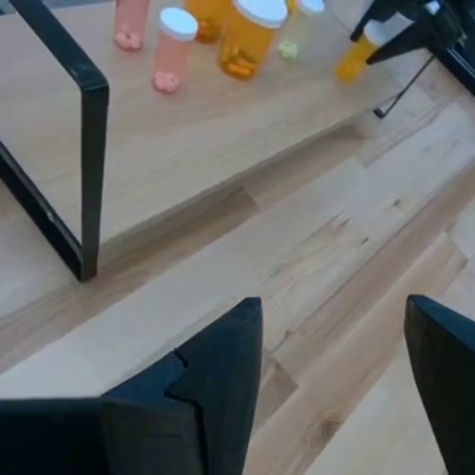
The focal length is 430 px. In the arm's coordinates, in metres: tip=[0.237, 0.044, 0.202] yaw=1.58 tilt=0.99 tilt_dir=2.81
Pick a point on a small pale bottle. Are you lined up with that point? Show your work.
Small pale bottle: at (177, 21)
Going straight down, the gripper lands at: (161, 431)
Gap right in the picture ~ -0.053 m, after correcting for the viewing angle (in raw pixels, the point is right of the landing spot)
Gap up in the picture ~ 0.251 m
Picture right, in the arm's axes = (cos(yaw), sin(yaw)) = (cos(1.58), sin(1.58)) = (-0.009, 1.000)
Picture up, in the arm's axes = (-sin(yaw), cos(yaw)) = (-1.000, -0.009)
Move = gap right * picture right + gap up * picture up = -0.053 * (-0.009, 1.000) + 0.251 * (-1.000, -0.009) = (-0.251, -0.055) m
New position = tip + move = (0.237, 0.044) + (-0.251, -0.055) = (-0.014, -0.011) m
Distance to move = sqrt((-0.251)**2 + (-0.055)**2) = 0.257 m
Lined up (within 0.02 m)? 0.257 >= 0.02, so no
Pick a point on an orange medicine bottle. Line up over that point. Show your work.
Orange medicine bottle: at (242, 46)
Going straight down, the gripper lands at: (161, 431)
Gap right in the picture ~ 0.003 m
Gap up in the picture ~ 0.296 m
Picture right, in the arm's axes = (cos(yaw), sin(yaw)) = (cos(1.58), sin(1.58)) = (-0.009, 1.000)
Picture up, in the arm's axes = (-sin(yaw), cos(yaw)) = (-1.000, -0.009)
Move = gap right * picture right + gap up * picture up = 0.003 * (-0.009, 1.000) + 0.296 * (-1.000, -0.009) = (-0.296, 0.000) m
New position = tip + move = (0.237, 0.044) + (-0.296, 0.000) = (-0.059, 0.044) m
Distance to move = sqrt((-0.296)**2 + 0.000**2) = 0.296 m
Lined up before the move (within 0.02 m)? 0.296 >= 0.02, so no
